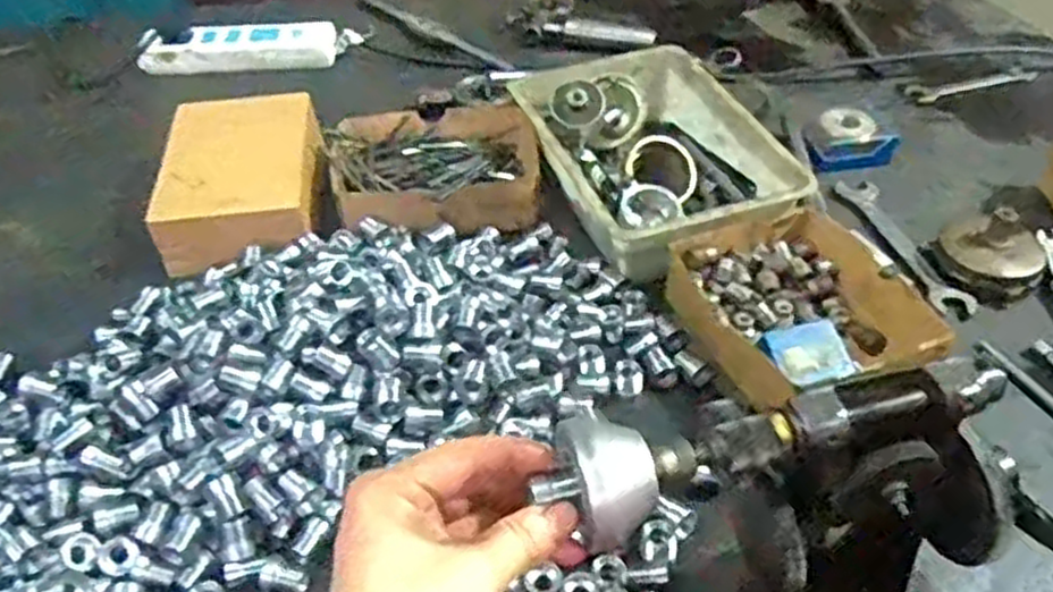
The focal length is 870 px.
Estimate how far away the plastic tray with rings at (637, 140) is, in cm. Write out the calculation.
Endpoints: (547, 70), (656, 278)
Actual size: about 20.2 cm
Size in pixels = sqrt((656 - 547)^2 + (278 - 70)^2) = 235 px
Distance from the camera = focal length * actual size / size in pixels = 870 * 20.2 / 235 = 74.8 cm
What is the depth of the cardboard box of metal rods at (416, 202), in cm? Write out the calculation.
Endpoints: (329, 175), (539, 163)
Actual size: about 18.3 cm
Size in pixels = sqrt((539 - 329)^2 + (175 - 163)^2) = 210 px
Distance from the camera = focal length * actual size / size in pixels = 870 * 18.3 / 210 = 75.8 cm
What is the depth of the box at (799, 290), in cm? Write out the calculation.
Endpoints: (692, 347), (912, 282)
Actual size: about 16.4 cm
Size in pixels = sqrt((912 - 692)^2 + (347 - 282)^2) = 229 px
Distance from the camera = focal length * actual size / size in pixels = 870 * 16.4 / 229 = 62.3 cm
